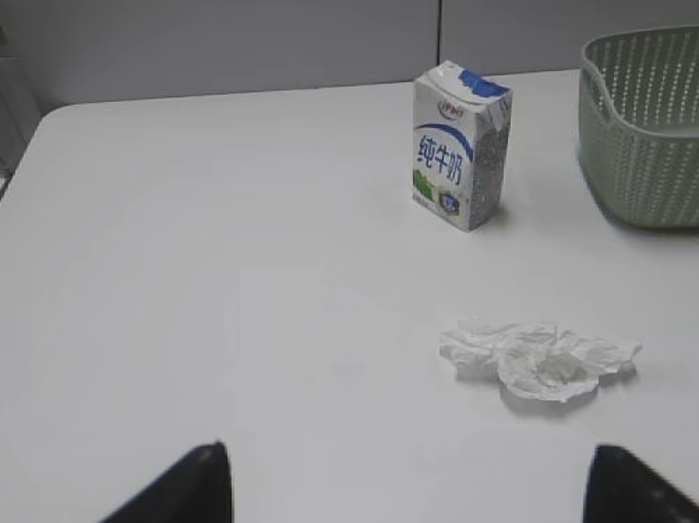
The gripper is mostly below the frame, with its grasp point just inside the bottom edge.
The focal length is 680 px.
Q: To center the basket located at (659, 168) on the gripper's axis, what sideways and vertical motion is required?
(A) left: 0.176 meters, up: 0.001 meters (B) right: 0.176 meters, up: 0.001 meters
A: B
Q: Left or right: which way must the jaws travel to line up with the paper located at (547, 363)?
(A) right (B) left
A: A
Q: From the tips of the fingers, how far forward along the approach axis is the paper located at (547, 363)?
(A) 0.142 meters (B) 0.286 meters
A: B
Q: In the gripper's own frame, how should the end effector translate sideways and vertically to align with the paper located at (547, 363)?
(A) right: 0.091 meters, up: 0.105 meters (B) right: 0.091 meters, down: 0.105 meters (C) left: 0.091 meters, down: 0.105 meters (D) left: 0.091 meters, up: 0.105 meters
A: B
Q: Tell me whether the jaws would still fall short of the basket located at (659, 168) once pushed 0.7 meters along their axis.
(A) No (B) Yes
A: A
